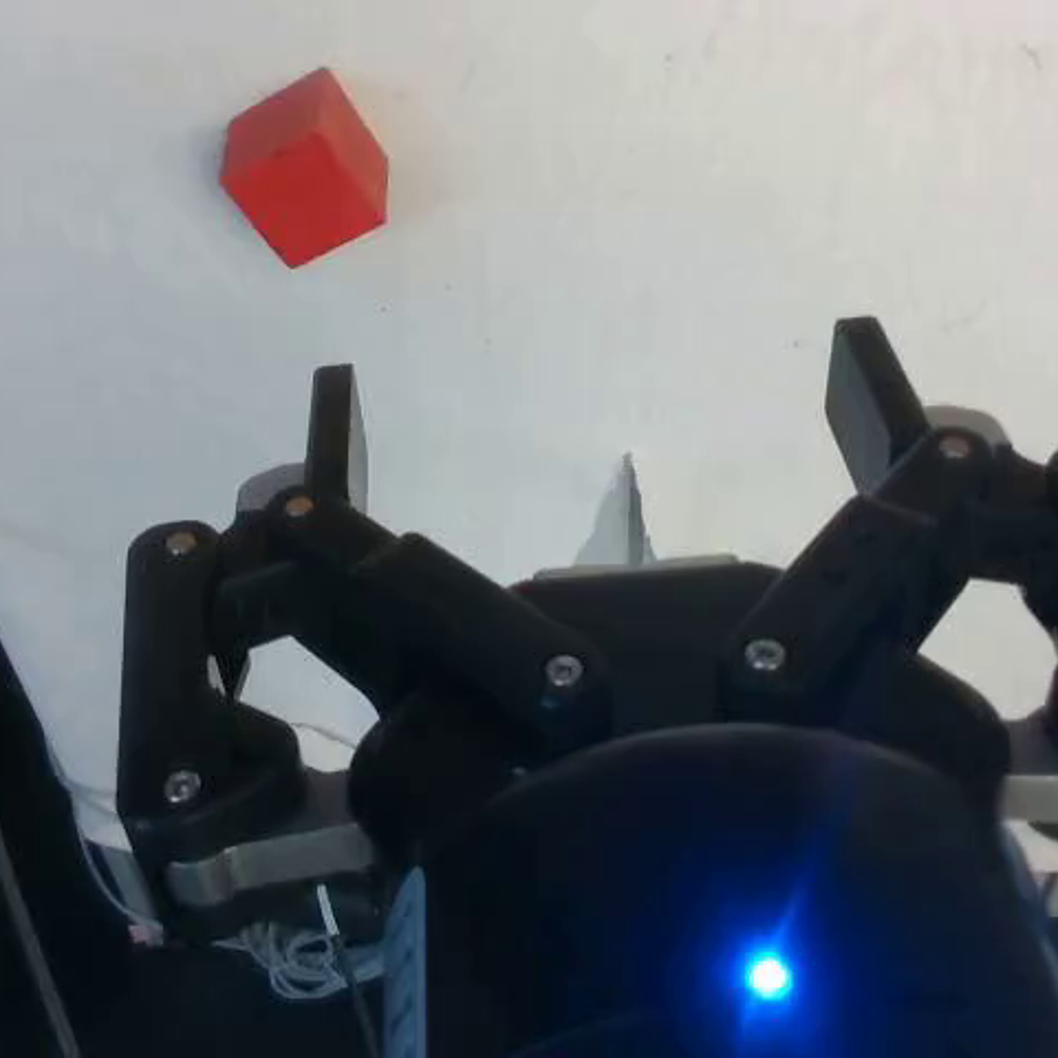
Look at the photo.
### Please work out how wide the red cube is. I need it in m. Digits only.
0.07

